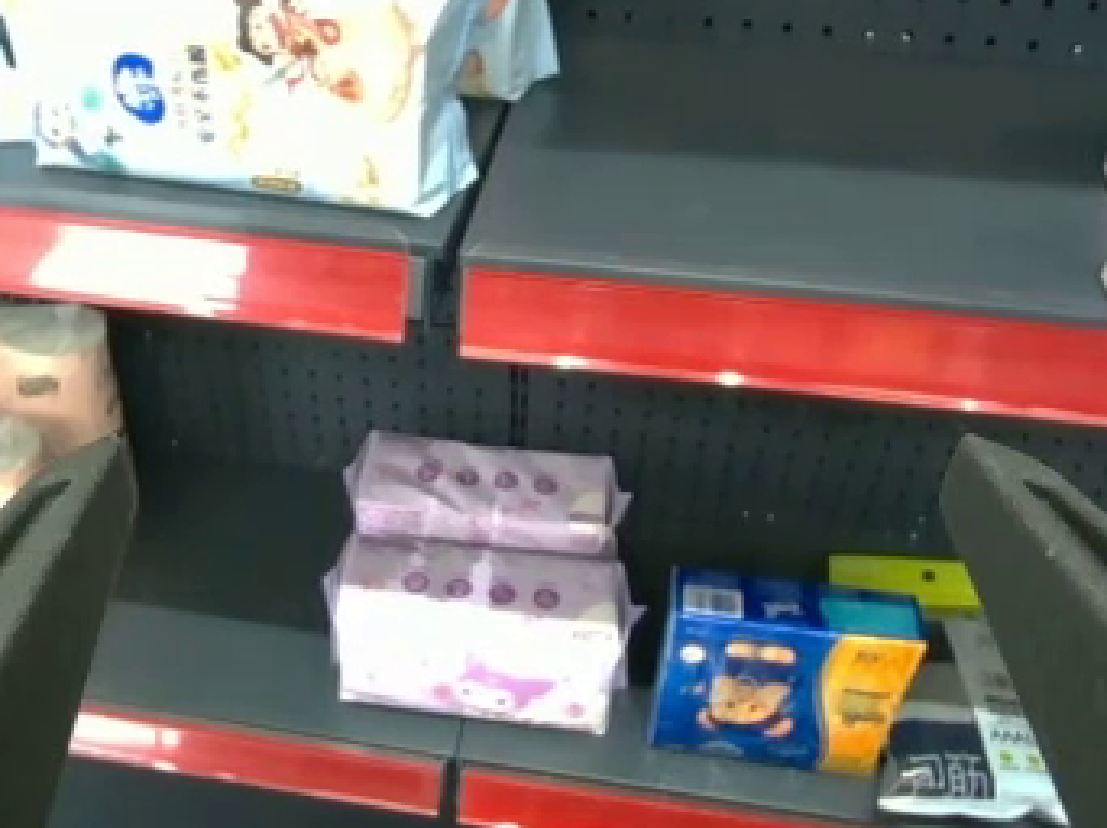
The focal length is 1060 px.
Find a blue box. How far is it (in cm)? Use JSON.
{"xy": [746, 661], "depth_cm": 69.2}
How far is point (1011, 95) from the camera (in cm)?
62.2
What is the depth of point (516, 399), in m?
0.881
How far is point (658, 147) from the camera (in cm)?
56.2
